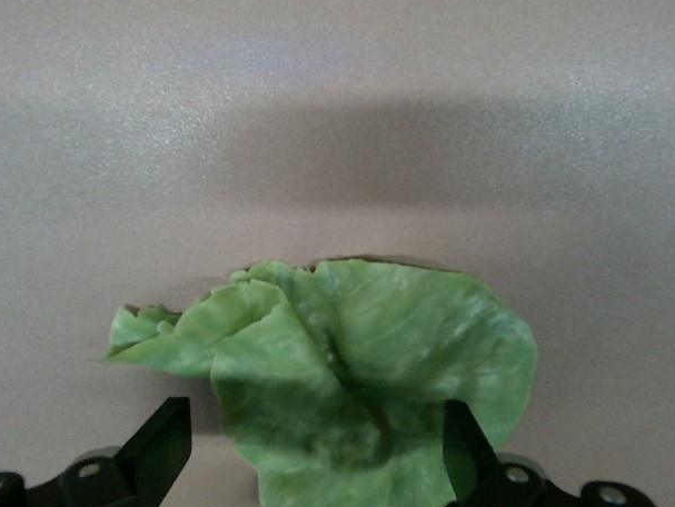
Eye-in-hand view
Say the depth of the leaf seen at x=353, y=377. In centimeters, please. Just the number. -> 14.6
Say the depth of pixel x=536, y=148. In centimeters, please. Just the number. -> 13.4
Say the depth of pixel x=407, y=490. In centimeters, please. Just the number. -> 15.8
